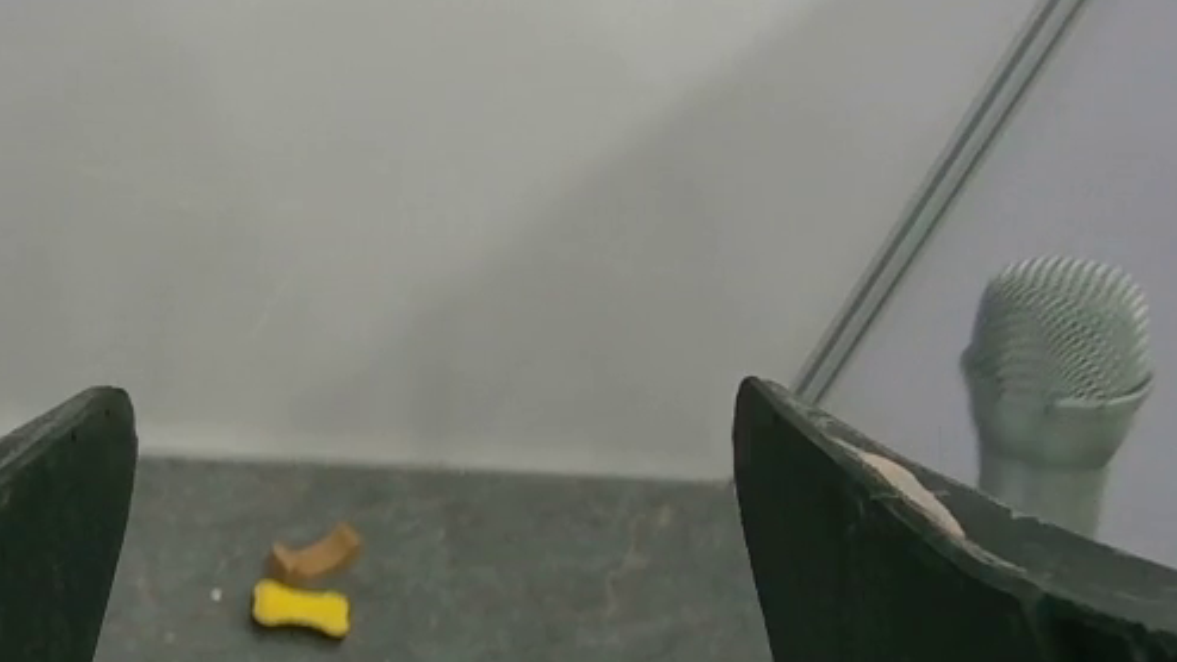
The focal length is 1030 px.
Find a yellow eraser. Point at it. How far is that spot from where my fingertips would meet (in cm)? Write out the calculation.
Where the fingertips would meet: pixel (429, 407), depth ~ 14.9 cm
Yellow eraser: pixel (282, 606), depth ~ 75.2 cm
Ahead = object depth - fingertip depth = 75.2 - 14.9 = 60.3 cm
Right of the fingertips ~ -11.6 cm
Down from the fingertips ~ 22.1 cm
Distance = sqrt(ahead**2 + right**2 + down**2) = sqrt(60.3**2 + (-11.6)**2 + 22.1**2) = 65.3 cm
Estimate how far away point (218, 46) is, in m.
0.727
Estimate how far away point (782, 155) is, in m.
0.964
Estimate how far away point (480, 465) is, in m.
1.023
